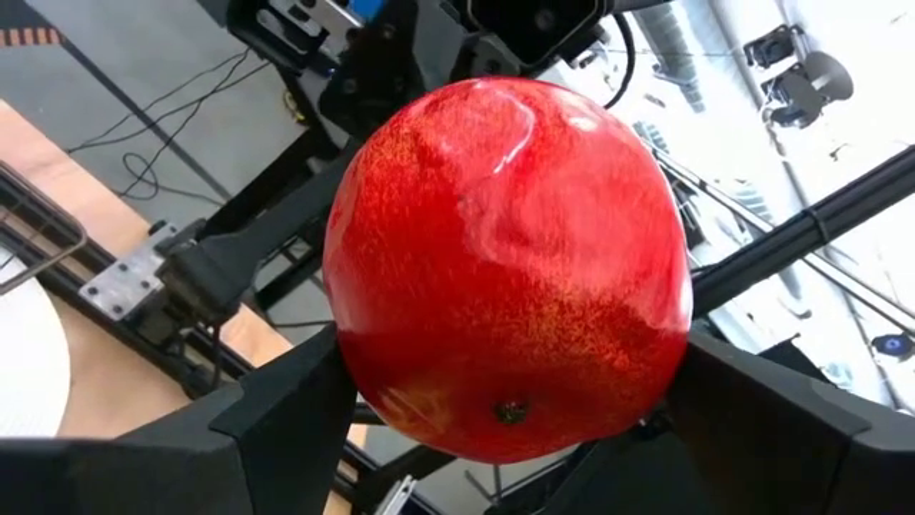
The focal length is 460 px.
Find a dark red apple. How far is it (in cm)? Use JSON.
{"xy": [506, 272], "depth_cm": 7.3}
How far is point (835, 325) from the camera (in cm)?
390.5
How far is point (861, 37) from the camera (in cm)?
266.4
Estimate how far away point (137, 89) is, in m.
2.137
